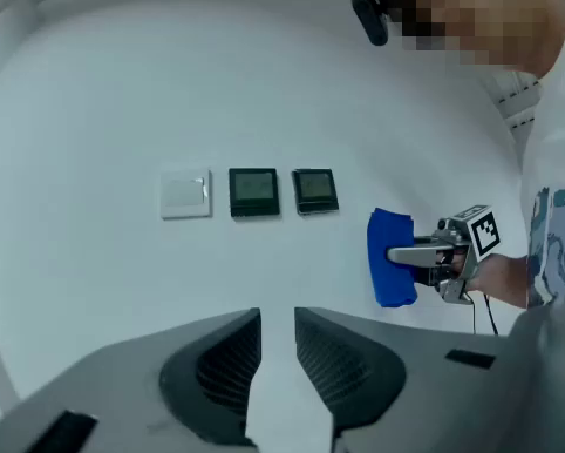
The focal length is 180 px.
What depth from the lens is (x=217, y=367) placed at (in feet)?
0.202

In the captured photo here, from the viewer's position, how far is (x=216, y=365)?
61mm

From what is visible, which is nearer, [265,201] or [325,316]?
[325,316]

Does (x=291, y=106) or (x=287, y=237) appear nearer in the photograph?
(x=287, y=237)

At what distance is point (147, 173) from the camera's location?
0.877 feet

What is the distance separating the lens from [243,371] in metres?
0.083

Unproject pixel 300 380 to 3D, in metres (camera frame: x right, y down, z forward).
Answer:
(0.040, 0.319, 0.300)

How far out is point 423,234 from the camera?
0.461 m

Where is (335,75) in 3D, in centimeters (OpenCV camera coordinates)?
(17.5, -47.9, 44.9)

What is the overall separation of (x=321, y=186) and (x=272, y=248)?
163mm

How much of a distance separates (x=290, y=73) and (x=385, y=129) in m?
0.334

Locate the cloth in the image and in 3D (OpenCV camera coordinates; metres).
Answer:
(390, 284), at (0.168, 0.090, 0.246)

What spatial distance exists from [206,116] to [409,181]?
1.896 ft

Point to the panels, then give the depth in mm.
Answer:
(253, 190), 311 mm

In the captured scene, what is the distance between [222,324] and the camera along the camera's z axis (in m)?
0.082

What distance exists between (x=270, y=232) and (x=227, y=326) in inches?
9.73

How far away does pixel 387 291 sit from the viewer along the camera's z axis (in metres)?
0.243

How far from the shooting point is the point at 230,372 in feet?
0.233

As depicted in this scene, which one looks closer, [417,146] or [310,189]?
[310,189]
